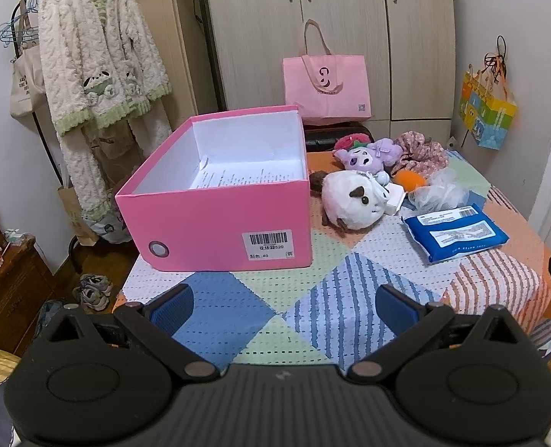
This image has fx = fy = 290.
- distance camera to the point at (259, 102): 107 centimetres
- the point at (394, 308) camera distance: 11 centimetres
- camera-to-point at (262, 40) distance: 92 centimetres
- depth to the point at (367, 26): 88 centimetres
- the point at (448, 237) depth: 28 centimetres
- the point at (325, 4) distance from lens: 83 centimetres
